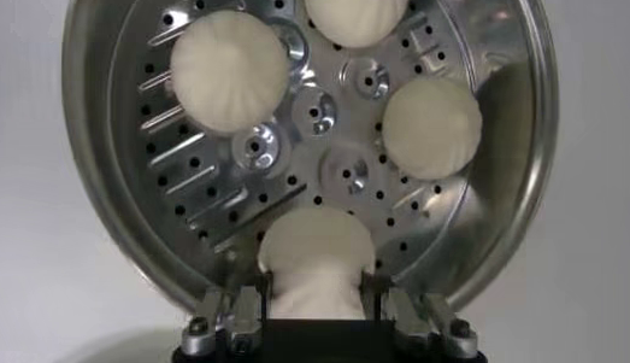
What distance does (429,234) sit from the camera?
0.324m

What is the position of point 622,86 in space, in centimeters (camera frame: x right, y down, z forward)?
(41.9, -13.0, 56.4)

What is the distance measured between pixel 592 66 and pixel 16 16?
0.680 m

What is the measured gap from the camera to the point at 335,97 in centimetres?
30.1

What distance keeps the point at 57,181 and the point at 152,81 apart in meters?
0.194

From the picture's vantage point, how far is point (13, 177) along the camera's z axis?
1.191 feet

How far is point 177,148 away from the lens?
265mm

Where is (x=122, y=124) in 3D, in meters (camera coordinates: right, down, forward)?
(-0.121, -0.036, 0.246)

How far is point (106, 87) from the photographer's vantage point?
9.16 inches

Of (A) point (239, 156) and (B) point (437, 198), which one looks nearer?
(A) point (239, 156)

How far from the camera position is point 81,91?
190 mm

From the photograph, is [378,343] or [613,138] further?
[613,138]

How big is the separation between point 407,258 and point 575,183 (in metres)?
0.348

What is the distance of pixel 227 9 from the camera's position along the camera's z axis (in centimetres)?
27.6

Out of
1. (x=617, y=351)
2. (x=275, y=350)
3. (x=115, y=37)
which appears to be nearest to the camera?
(x=275, y=350)

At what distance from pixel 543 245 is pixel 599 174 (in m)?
0.128

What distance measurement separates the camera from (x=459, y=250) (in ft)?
0.975
